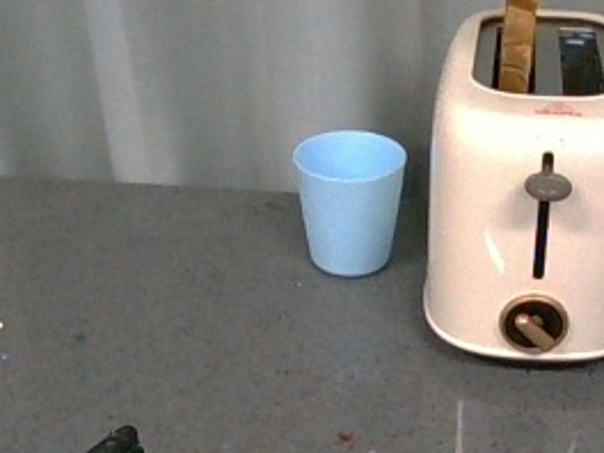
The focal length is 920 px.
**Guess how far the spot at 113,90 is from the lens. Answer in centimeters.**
It's roughly 75.8 cm from the lens.

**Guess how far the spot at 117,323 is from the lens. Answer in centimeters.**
It's roughly 62.0 cm from the lens.

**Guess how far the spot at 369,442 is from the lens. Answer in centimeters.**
It's roughly 50.1 cm from the lens.

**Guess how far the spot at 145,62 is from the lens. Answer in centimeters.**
It's roughly 74.7 cm from the lens.

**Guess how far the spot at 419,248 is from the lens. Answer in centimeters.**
It's roughly 68.4 cm from the lens.

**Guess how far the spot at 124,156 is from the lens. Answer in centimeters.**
It's roughly 79.5 cm from the lens.

